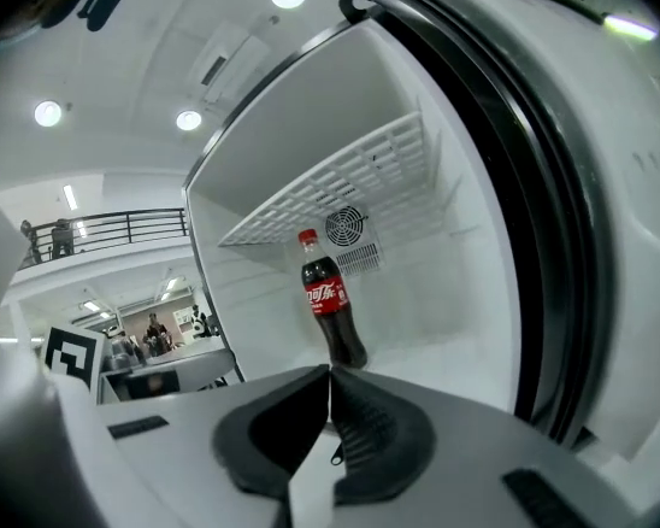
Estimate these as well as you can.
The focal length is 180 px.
> depth of the point at (241, 353)
282 mm
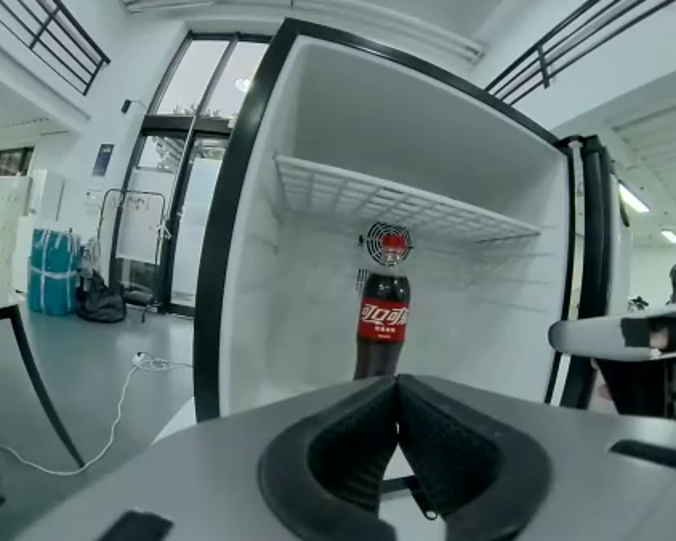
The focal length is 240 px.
> depth of the point at (550, 276)
244 mm
